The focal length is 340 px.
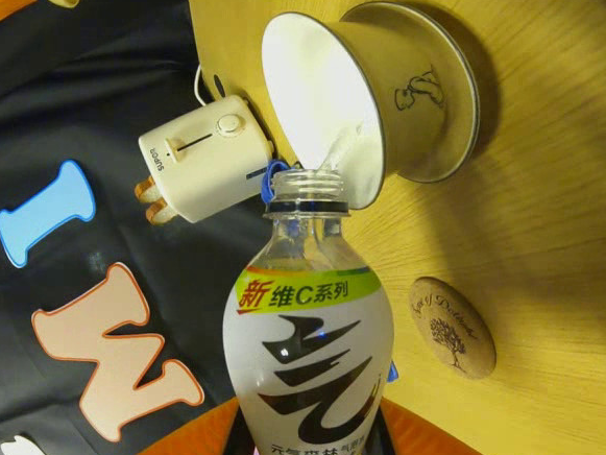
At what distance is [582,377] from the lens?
0.101m

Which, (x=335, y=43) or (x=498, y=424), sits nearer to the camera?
(x=335, y=43)

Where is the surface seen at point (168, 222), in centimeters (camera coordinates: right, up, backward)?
(-28.0, 1.7, -65.6)

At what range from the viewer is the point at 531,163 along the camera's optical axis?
9.9 cm

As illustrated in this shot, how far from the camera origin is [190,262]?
0.642 m

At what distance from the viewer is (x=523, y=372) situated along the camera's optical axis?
0.487 feet

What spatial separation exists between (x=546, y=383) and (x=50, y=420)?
3.119 ft

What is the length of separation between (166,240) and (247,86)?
404mm

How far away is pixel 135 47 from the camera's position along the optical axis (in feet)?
2.090

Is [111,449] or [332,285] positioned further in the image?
[111,449]

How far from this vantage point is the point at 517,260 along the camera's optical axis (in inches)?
5.00

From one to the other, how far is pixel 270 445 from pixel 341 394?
0.118 feet

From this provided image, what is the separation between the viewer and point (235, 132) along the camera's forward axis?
0.391m

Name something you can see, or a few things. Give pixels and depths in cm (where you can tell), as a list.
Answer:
- coaster (451, 327): 20.4 cm
- teacup (366, 99): 8.3 cm
- water bottle (311, 344)
- toaster (204, 160): 38.7 cm

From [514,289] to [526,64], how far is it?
0.116 m

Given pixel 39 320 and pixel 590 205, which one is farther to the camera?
pixel 39 320

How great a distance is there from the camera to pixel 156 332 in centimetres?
59.4

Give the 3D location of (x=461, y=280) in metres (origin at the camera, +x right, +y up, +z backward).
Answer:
(0.093, -0.033, -0.178)
